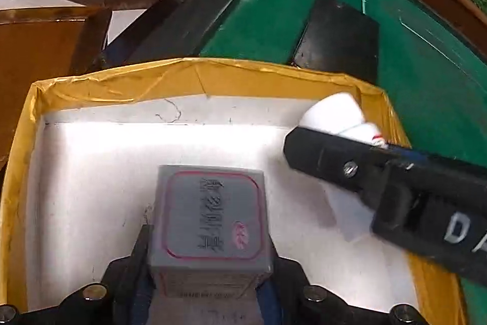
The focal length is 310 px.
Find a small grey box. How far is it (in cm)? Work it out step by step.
Position in the image: (211, 247)
Edge pixels: (153, 230), (268, 235)
Size in pixels = sqrt((268 - 153)^2 + (235 - 230)^2) = 115 px
Physical size ≈ 3.5 cm
Distance = focal length * physical size / size in pixels = 310 * 3.5 / 115 = 9.4 cm
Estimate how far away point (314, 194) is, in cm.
14.3
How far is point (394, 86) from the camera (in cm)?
24.2
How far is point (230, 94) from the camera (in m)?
0.138
